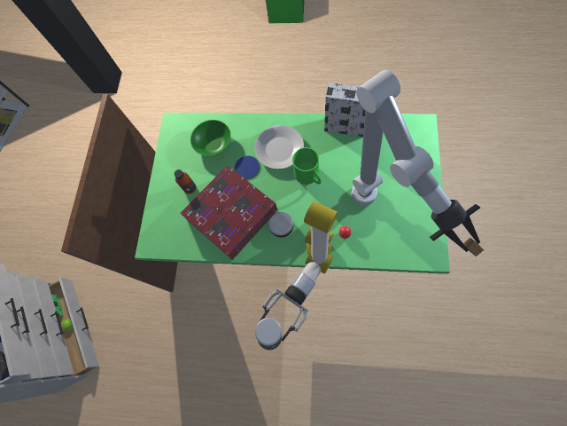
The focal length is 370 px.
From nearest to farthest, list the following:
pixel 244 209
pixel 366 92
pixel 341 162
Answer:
pixel 366 92
pixel 244 209
pixel 341 162

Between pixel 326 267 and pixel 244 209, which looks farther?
pixel 244 209

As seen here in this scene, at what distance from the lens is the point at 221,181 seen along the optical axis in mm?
1311

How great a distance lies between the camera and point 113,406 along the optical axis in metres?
1.968

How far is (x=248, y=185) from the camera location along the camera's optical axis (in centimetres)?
129.6

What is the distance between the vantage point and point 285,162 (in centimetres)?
138.2

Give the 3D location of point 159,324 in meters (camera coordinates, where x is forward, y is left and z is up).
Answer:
(2.093, 0.696, -0.626)

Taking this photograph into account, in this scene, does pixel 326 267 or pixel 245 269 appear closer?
pixel 326 267

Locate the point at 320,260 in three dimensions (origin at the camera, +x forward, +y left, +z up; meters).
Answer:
(1.125, -0.111, -0.143)

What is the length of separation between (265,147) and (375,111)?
2.100 feet

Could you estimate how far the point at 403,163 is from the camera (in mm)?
844

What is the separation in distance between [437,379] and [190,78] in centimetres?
243.3

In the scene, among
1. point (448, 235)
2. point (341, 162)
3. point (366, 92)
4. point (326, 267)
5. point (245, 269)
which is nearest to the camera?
point (366, 92)

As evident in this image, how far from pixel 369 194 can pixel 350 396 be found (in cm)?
117.1

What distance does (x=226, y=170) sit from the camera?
132.3 centimetres

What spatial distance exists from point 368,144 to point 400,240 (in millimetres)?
416

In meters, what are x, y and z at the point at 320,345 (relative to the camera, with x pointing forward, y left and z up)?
(1.986, -0.196, -0.707)

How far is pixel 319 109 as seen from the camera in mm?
2482

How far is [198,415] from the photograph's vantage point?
6.301ft

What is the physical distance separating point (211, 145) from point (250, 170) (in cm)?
19.2

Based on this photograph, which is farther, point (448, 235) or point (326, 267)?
point (326, 267)

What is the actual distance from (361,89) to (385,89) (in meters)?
0.052

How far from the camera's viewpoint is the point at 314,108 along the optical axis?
8.163 ft
